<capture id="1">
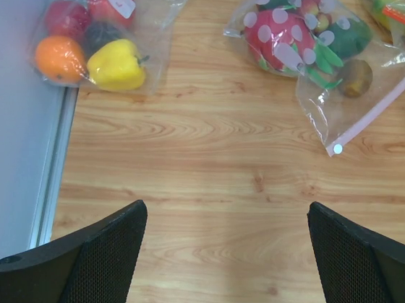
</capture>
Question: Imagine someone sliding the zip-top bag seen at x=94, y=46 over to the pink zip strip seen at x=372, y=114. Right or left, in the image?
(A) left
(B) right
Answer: (B) right

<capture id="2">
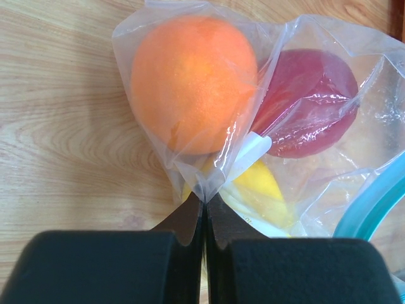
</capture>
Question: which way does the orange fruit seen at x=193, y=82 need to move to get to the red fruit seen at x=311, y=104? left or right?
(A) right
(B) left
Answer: (A) right

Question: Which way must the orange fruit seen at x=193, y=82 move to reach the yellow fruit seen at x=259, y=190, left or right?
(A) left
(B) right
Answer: (B) right

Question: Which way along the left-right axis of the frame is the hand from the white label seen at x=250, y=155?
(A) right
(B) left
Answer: (B) left

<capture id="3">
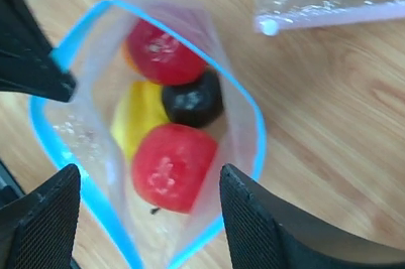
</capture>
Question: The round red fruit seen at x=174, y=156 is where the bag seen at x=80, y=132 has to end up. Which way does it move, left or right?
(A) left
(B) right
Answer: (B) right

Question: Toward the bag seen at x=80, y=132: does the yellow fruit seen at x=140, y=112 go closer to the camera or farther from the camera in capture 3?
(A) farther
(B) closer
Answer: (B) closer

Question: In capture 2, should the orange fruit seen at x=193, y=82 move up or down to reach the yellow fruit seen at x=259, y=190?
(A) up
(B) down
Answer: (B) down

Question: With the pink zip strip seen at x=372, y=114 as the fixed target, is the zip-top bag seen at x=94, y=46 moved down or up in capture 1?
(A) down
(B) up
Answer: (A) down

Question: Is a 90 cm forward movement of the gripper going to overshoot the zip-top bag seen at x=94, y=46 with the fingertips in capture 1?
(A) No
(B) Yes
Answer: (B) Yes

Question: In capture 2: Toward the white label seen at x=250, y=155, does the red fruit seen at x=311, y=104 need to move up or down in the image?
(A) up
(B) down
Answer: (B) down

